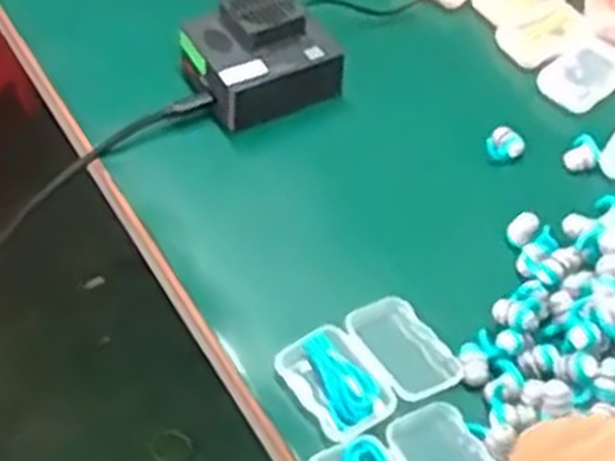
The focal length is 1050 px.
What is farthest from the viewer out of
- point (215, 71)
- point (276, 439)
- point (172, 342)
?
point (172, 342)

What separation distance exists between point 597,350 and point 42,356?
1.031 m

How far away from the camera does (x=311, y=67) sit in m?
0.612

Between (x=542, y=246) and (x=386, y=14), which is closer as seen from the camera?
(x=542, y=246)

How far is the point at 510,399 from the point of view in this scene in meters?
0.485

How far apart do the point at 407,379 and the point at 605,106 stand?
235mm

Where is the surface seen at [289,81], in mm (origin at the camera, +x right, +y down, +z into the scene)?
(-11, -87, 614)

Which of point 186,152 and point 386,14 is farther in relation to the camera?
point 386,14

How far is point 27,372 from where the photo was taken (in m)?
1.387

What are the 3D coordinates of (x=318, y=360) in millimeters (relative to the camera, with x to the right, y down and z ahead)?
(5, 61, 496)

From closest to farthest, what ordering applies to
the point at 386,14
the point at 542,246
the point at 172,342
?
1. the point at 542,246
2. the point at 386,14
3. the point at 172,342

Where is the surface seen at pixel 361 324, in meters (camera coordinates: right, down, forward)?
(0.026, 0.046, 0.519)

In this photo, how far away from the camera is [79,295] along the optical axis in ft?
4.628

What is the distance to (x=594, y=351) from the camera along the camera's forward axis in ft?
1.612

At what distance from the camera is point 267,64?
606mm

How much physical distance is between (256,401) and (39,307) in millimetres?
979

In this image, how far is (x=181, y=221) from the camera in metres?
0.569

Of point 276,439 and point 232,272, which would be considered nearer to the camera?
point 276,439

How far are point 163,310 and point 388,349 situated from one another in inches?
36.56

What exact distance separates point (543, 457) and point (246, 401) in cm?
15.2

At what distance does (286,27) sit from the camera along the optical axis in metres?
0.617

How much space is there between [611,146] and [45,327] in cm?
96.7

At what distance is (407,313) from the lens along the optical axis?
523 mm
